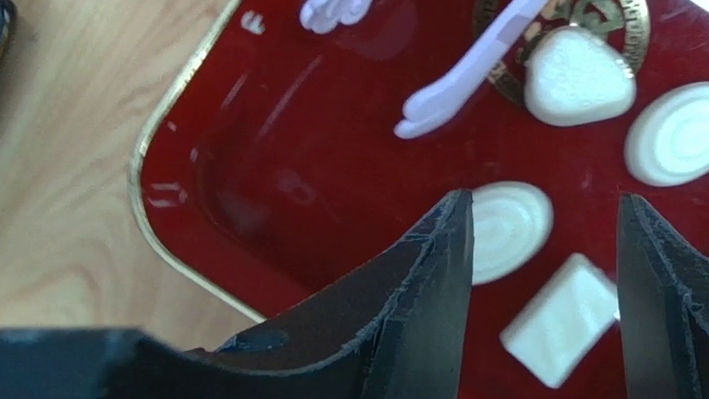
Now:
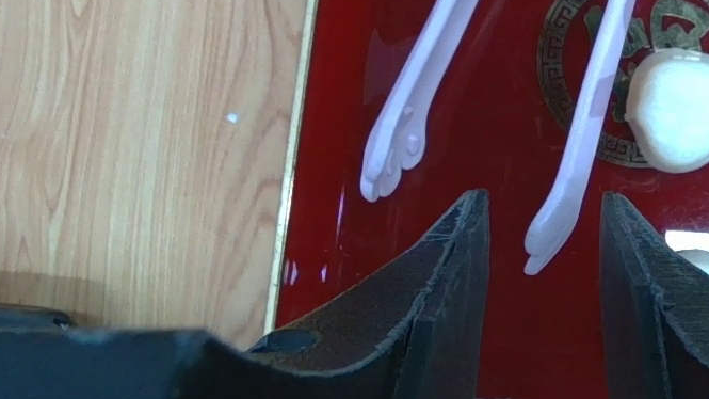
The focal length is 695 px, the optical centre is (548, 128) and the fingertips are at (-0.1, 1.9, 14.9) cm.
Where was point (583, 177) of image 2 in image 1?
[473, 82]
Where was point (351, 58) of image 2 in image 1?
out of view
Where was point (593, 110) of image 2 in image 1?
[501, 35]
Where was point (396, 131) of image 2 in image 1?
out of view
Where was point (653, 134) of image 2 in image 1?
[539, 81]
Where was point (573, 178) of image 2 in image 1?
[464, 76]
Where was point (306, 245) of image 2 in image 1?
[233, 46]
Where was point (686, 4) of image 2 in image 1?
[609, 2]
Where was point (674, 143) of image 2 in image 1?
[550, 93]
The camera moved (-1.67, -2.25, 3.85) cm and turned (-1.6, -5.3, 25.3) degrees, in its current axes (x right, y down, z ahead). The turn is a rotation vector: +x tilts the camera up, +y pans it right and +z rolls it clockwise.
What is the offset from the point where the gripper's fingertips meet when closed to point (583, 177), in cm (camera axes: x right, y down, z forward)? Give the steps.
In image 1: (473, 82)
Lens distortion: small
With the camera's turn undone = (473, 82) rotated by (1.6, 5.3, -25.3) degrees = (519, 86)
Shift in y = 86 - 177 = -91 px
Pixels from centre = 86 - 128 = -42 px
Depth = (focal length × move down - pixels from centre × move ahead) / shift = (695 × (-2.25) - (-42) × 3.85) / (-91) = (-1563.75 - (-161.7)) / (-91) = -1402.05 / (-91) = 15.4 cm
Right of the camera = (x - centre x) × depth / focal length = (583 - 548) × 15.4 / 695 = 0.8 cm
Down from the camera = (y - centre y) × depth / focal length = (177 - 128) × 15.4 / 695 = 1.1 cm
Offset = (right, down, depth) - fingertips = (0.8, 1.1, 15.4) - (-0.1, 1.9, 14.9) = (0.9, -0.8, 0.5) cm
Between the fingers? maybe
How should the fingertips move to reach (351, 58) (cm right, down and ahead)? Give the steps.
In image 1: out of view, so can't triangulate
Depth by eye ≈ 17.6 cm
Right of the camera = (x - centre x) × depth / focal length = (351 - 548) × 17.6 / 695 = -5.0 cm
Down from the camera = (y - centre y) × depth / focal length = (58 - 128) × 17.6 / 695 = -1.8 cm
Offset = (right, down, depth) - fingertips = (-5.0, -1.8, 17.6) - (-0.1, 1.9, 14.9) = (-4.9, -3.7, 2.7) cm
Between the fingers? no
